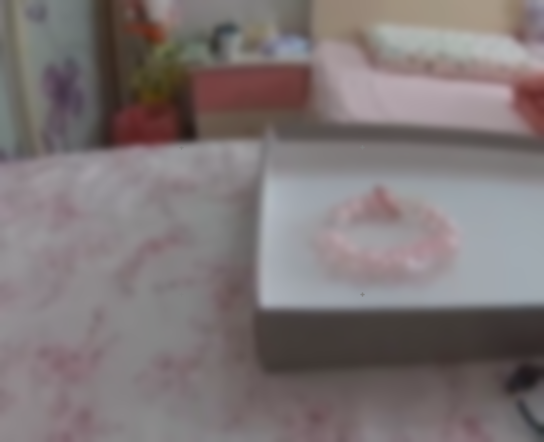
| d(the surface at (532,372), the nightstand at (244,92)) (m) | 1.8 |
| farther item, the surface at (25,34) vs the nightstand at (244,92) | nightstand at (244,92) |
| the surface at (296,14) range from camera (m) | 2.1 |
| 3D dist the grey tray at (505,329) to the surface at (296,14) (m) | 2.1 |
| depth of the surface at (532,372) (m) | 0.2 |
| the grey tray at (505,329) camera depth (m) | 0.2 |
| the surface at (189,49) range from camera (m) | 2.0 |
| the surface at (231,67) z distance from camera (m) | 1.9 |
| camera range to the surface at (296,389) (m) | 0.2 |
